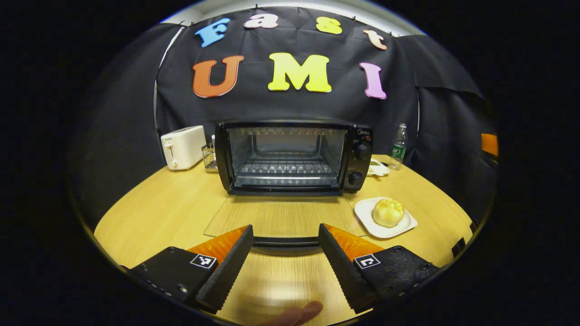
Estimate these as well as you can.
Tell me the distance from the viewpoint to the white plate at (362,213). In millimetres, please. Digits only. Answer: 257
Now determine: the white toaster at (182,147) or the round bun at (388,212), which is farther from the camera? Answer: white toaster
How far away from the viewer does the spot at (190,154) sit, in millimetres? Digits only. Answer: 435
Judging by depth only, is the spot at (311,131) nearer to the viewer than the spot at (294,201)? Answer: Yes.
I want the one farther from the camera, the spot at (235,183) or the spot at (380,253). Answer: spot at (235,183)
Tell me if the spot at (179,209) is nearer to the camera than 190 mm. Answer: No.
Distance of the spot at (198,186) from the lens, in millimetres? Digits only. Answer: 344
